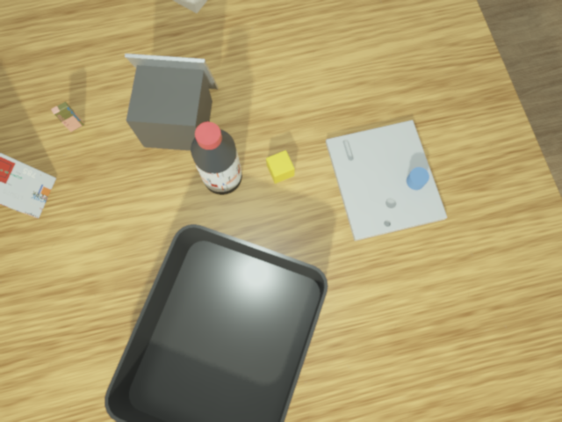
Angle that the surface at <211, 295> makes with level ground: 0°
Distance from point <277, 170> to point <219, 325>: 0.228 metres
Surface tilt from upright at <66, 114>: 0°
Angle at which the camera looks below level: 73°
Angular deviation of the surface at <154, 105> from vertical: 90°
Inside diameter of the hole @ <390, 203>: 0.016 metres
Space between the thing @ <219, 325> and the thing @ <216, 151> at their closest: 0.067 metres
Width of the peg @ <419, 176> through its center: 0.027 metres
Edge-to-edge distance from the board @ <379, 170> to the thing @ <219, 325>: 0.077 metres
